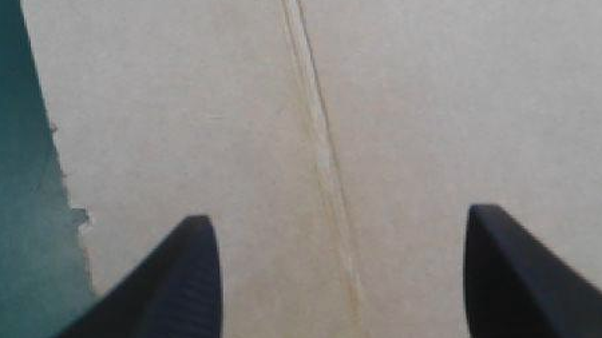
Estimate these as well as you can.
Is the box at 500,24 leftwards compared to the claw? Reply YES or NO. NO
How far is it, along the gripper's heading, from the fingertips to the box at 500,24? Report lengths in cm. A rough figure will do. around 17 cm
